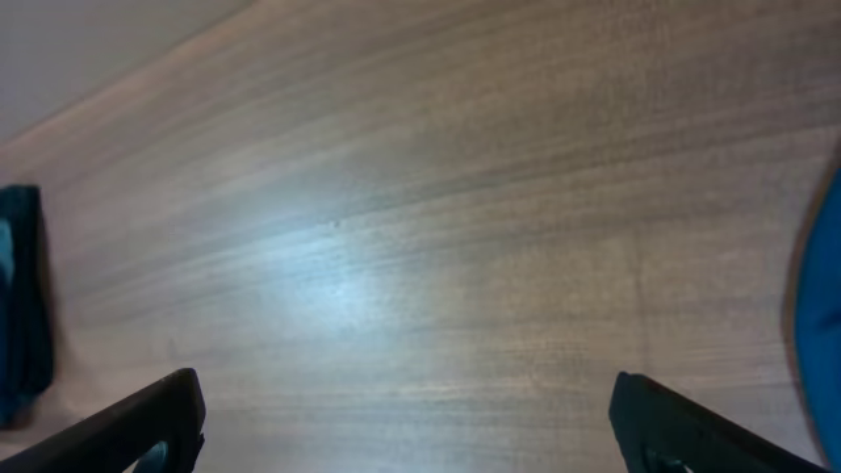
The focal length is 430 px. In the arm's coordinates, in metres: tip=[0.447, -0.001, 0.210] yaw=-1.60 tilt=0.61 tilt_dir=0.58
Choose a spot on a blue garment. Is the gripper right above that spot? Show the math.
Blue garment: pixel (819, 288)
Where the gripper would land: (534, 303)
Gap right in the picture ≈ 0.153 m
Gap up in the picture ≈ 0.015 m
Picture right, in the arm's axes = (cos(yaw), sin(yaw)) = (cos(-1.60), sin(-1.60)) = (-0.029, -1.000)
Picture up, in the arm's axes = (-sin(yaw), cos(yaw)) = (1.000, -0.029)
Move = gap right * picture right + gap up * picture up = 0.153 * (-0.029, -1.000) + 0.015 * (1.000, -0.029) = (0.011, -0.153) m
Goal = tip + move = (0.447, -0.001) + (0.011, -0.153) = (0.458, -0.154) m
Length of the move = sqrt(0.011^2 + (-0.153)^2) = 0.153 m
Lined up (within 0.02 m)? 0.153 >= 0.02, so no
